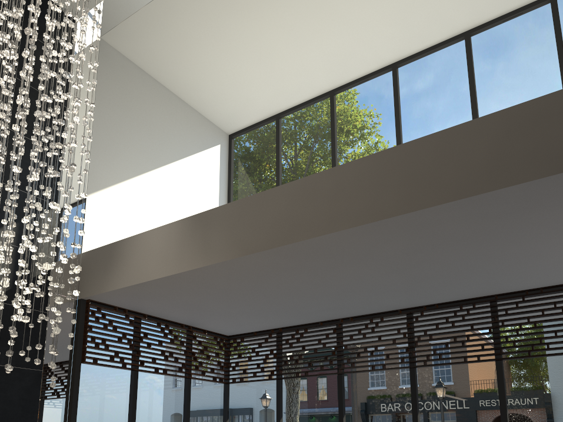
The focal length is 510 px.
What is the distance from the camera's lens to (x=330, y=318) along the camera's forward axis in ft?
19.2

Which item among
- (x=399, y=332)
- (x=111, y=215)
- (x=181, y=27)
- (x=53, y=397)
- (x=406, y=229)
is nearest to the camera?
(x=406, y=229)

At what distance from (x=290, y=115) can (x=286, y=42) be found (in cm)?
122

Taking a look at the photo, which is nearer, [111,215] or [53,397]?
[53,397]

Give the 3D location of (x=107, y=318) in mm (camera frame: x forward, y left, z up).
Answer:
(5304, 1864, -1126)

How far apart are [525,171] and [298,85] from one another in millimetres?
4553

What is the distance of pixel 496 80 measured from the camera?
19.6 feet

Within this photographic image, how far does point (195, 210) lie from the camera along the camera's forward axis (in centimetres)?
703

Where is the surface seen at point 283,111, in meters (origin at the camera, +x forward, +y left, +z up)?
(7.66, -0.03, 1.34)

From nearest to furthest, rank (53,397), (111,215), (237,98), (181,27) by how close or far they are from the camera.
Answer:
(53,397), (111,215), (181,27), (237,98)

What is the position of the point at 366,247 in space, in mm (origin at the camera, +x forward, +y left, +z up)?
(3861, -641, -276)

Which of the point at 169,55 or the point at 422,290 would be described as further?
the point at 169,55

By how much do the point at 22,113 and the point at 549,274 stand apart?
425cm

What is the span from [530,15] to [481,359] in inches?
146

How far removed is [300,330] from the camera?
615cm

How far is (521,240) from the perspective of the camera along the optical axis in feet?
12.3

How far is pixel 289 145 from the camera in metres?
7.41

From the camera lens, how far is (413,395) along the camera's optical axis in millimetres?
5070

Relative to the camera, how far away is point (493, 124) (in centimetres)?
324

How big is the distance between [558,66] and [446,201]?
3309 mm

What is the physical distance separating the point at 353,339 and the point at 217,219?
2.34 metres

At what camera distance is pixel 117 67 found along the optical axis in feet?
21.5

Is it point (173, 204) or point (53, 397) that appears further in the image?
point (173, 204)
